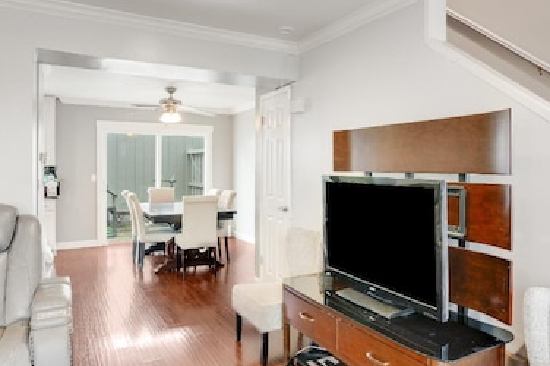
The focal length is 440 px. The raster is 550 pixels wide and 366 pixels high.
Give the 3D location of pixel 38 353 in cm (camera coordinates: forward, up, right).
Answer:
(245, -85, -116)

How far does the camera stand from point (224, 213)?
253 inches

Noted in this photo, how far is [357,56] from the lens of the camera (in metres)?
3.32

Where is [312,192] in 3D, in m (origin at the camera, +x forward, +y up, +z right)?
(3.92, -0.08, 0.35)

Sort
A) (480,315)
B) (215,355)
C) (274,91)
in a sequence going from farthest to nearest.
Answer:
1. (274,91)
2. (215,355)
3. (480,315)

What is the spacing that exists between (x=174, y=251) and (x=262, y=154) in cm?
294

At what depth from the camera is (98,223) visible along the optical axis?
8045mm

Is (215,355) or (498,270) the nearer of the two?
(498,270)

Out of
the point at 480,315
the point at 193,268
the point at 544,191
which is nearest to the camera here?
the point at 544,191

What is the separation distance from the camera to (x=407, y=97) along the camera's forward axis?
280 centimetres

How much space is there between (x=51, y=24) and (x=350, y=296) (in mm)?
2824

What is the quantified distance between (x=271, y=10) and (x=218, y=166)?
5.86m

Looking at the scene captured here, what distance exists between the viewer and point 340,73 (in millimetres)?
3547

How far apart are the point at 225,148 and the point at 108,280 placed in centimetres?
386

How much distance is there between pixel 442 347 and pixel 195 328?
8.54 ft

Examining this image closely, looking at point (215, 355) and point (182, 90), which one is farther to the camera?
point (182, 90)

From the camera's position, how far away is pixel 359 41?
3301 millimetres

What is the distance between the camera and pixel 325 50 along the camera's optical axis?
3762 millimetres

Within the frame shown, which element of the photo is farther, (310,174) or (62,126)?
(62,126)

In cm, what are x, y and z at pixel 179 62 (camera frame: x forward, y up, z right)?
(376, 99, -75)

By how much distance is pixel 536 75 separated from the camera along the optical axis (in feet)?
9.71

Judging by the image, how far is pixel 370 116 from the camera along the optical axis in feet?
10.4

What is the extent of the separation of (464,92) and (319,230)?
177 centimetres
